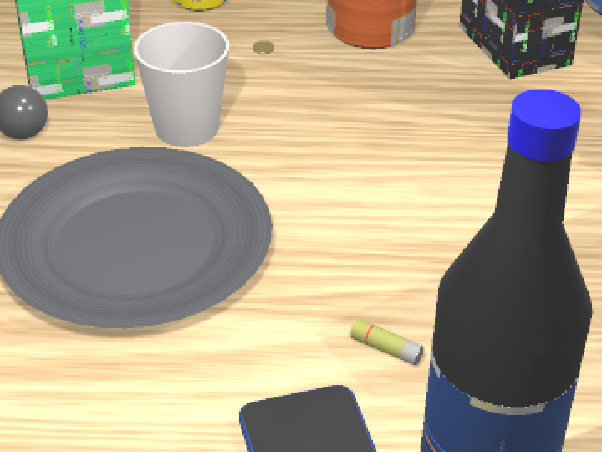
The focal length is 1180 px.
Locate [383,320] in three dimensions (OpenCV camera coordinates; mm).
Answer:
(58, 66, 835)

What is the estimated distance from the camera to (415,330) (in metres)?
0.827

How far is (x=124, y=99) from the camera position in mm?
1039

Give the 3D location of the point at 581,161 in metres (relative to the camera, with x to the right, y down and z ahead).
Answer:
(0.232, -0.054, 0.976)

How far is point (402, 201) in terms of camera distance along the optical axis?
3.066 feet

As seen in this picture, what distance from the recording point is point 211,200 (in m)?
0.921

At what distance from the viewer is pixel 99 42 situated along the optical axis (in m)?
1.017

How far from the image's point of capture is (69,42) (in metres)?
1.008

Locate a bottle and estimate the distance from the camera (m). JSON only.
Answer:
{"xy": [505, 360], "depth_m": 0.559}

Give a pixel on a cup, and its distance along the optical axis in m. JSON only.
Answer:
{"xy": [183, 92], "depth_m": 0.941}

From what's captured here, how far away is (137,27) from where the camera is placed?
1131mm

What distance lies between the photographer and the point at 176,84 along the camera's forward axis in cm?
93.4
